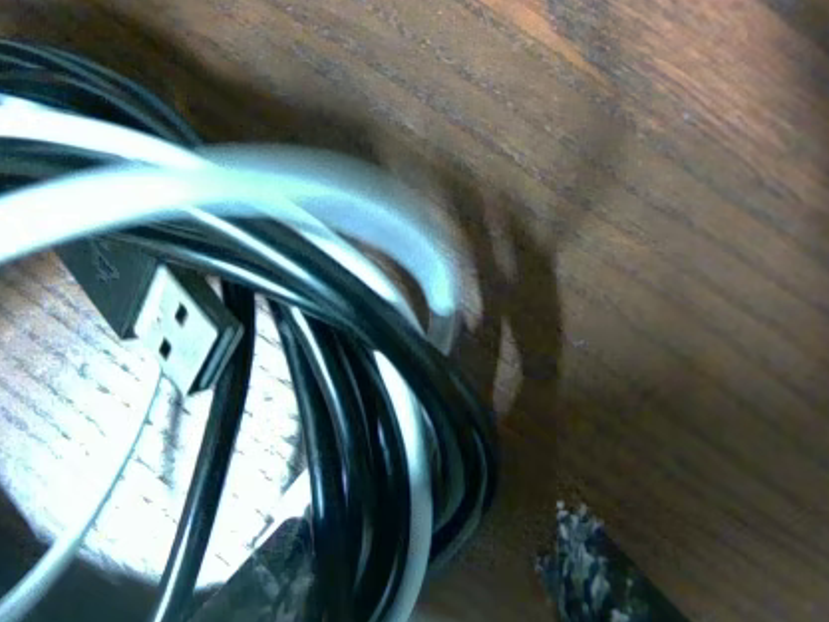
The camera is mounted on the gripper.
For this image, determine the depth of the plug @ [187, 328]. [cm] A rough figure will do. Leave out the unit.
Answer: 9
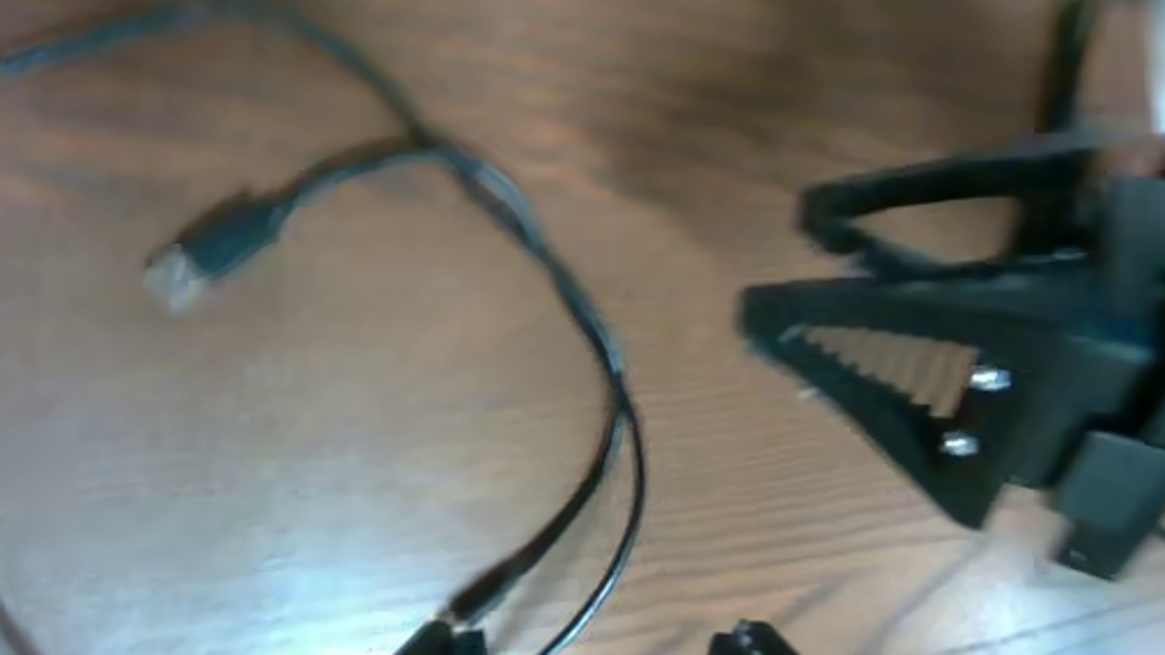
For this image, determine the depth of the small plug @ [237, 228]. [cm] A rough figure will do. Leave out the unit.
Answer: 23
